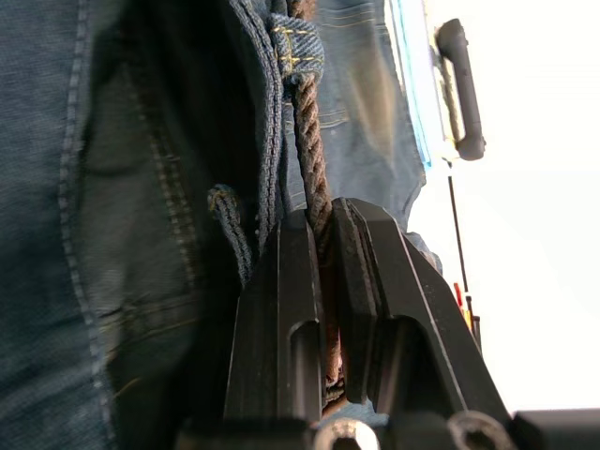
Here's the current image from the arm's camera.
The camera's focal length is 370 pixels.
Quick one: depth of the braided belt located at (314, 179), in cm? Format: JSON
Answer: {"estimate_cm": 8.6}
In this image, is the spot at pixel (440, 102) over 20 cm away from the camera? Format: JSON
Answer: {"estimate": true}
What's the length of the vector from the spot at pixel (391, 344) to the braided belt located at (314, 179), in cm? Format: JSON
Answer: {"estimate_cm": 4.1}
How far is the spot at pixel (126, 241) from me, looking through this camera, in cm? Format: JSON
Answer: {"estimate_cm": 11.5}
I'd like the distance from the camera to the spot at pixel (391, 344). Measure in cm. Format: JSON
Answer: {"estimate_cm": 6.0}
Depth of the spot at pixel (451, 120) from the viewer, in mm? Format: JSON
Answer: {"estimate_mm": 570}
